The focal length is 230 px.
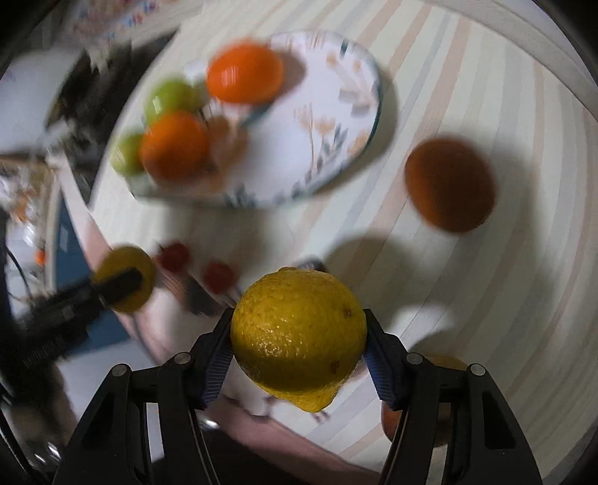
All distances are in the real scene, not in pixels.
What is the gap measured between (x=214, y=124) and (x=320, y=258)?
0.519ft

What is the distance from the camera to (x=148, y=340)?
23.8 centimetres

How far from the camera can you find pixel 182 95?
155 millimetres

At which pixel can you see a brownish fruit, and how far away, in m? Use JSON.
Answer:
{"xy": [443, 408], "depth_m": 0.079}

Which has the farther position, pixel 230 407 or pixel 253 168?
pixel 230 407

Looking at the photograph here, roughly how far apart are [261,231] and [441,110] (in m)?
0.17

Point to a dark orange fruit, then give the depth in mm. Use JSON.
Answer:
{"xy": [450, 185], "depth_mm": 89}

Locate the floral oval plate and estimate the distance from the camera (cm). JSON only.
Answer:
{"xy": [336, 123], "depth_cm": 14.1}

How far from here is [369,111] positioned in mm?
119

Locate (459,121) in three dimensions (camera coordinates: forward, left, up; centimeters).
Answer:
(11.9, -12.1, 9.9)

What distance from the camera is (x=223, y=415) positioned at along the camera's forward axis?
0.20m

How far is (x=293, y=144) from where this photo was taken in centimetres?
15.6

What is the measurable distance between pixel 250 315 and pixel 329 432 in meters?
0.16

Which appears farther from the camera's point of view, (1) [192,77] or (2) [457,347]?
(1) [192,77]

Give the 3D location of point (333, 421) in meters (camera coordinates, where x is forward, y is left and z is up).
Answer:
(0.159, -0.031, -0.144)

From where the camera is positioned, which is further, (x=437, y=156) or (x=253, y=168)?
(x=253, y=168)

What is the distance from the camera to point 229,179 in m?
0.17

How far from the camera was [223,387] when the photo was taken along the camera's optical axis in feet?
0.65

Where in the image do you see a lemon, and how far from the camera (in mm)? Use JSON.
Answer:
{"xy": [298, 338], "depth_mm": 76}

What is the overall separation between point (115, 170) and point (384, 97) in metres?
0.25

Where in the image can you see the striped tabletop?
[486,93]

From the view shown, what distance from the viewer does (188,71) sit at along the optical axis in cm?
21.0
